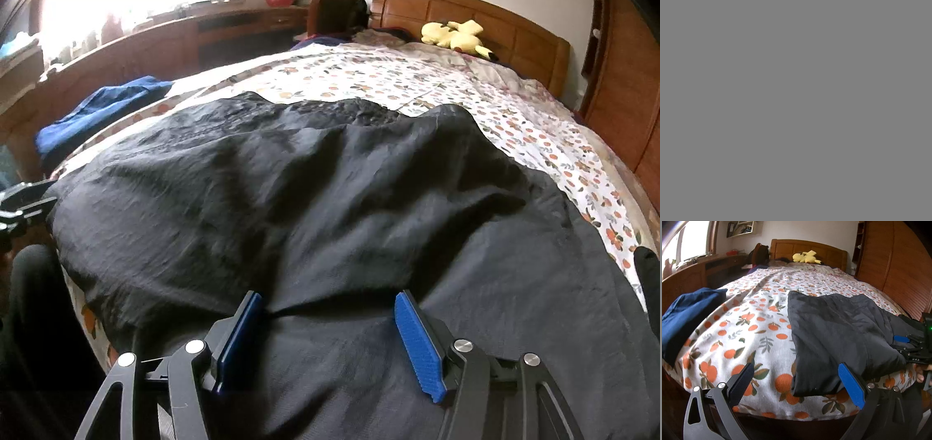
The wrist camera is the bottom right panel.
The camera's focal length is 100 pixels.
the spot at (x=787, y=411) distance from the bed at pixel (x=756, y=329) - 15 centimeters
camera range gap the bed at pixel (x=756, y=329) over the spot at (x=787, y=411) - 9 centimeters
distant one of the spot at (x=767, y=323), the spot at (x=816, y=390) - the spot at (x=767, y=323)
